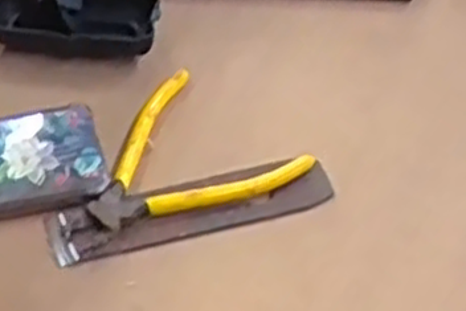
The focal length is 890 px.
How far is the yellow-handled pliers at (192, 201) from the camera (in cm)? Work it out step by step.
Opposite edges: (49, 237), (325, 172)
True size across the line of sight ≈ 17.6 cm
Size in pixels = sqrt((325 - 49)^2 + (237 - 172)^2) = 284 px
Depth = focal length * true size / size in pixels = 890 * 17.6 / 284 = 55.2 cm
